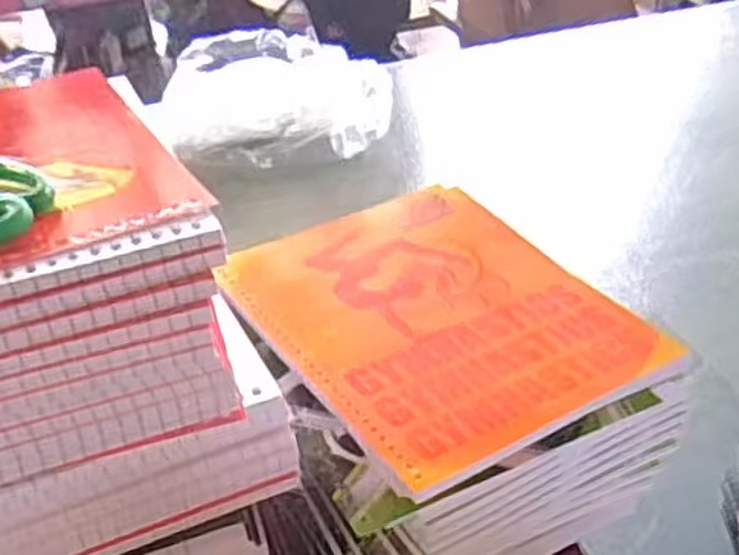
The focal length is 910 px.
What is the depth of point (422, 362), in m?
0.428
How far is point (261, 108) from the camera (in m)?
1.141
